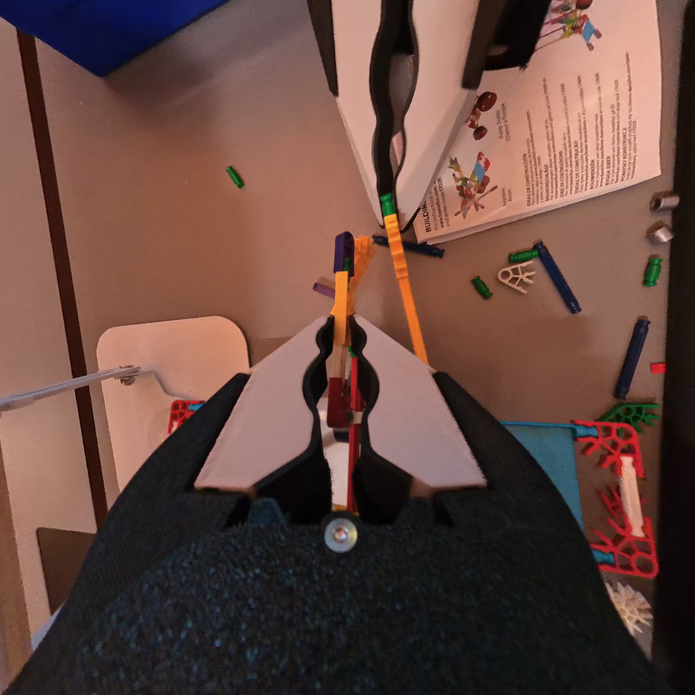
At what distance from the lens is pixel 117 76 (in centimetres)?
26.0

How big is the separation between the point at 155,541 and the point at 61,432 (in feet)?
1.289

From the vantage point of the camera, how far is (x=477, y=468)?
0.066 metres

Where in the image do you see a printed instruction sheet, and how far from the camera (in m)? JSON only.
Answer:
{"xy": [557, 151], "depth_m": 0.184}

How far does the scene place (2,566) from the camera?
0.129 metres

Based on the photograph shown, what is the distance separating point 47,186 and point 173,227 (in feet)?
0.492

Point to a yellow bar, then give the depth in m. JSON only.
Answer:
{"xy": [341, 304], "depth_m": 0.142}

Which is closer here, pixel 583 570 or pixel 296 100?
pixel 583 570

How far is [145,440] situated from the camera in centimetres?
29.2

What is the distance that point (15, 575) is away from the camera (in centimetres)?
13.4

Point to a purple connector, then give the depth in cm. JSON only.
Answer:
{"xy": [344, 254], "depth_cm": 14.8}

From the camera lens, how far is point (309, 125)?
9.04 inches

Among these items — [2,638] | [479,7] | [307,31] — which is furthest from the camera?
[307,31]

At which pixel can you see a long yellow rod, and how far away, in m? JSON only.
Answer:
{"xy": [404, 285], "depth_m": 0.159}

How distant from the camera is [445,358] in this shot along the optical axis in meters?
0.228

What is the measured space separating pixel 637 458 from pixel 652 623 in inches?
6.19

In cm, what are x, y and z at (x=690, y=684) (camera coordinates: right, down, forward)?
(23.6, 23.2, 20.1)

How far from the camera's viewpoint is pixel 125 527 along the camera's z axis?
0.056m

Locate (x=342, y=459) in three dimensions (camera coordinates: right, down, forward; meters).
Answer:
(-0.004, 0.098, 0.254)

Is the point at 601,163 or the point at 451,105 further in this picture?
the point at 601,163

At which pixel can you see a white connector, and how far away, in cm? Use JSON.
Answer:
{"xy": [515, 277], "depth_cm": 20.7}

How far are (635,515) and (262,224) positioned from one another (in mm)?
337
